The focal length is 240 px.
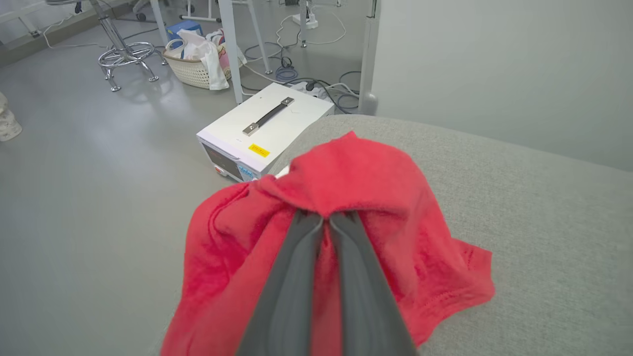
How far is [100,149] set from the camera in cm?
95.5

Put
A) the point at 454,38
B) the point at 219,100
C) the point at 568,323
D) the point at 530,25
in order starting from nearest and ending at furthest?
the point at 568,323 < the point at 530,25 < the point at 454,38 < the point at 219,100

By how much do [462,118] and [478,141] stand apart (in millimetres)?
258

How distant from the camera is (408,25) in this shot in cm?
48.3

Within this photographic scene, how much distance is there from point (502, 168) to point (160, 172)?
96.1 cm

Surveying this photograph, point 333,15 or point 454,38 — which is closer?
point 454,38

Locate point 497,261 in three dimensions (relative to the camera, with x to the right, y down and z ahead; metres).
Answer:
(0.171, 0.086, 0.220)

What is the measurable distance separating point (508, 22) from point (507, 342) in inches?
19.09

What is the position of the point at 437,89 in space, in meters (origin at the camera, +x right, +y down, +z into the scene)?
(0.278, -0.185, 0.543)

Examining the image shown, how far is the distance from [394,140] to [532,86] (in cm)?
33.9

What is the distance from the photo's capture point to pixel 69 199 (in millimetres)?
798

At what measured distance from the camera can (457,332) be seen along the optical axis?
18.9cm

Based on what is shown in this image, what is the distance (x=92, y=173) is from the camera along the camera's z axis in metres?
0.870

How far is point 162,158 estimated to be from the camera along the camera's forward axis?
2.948 feet

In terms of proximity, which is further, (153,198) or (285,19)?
(285,19)

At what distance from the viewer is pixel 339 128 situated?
391 millimetres

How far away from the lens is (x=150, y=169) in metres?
0.865

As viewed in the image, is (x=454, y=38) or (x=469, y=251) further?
(x=454, y=38)

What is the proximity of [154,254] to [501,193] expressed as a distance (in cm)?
78.3

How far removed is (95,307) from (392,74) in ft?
3.018

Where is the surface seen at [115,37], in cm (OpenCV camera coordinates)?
(-99.3, -66.3, 115.9)

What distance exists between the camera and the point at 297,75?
1242 millimetres

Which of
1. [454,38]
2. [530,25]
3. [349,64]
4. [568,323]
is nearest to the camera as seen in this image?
[568,323]
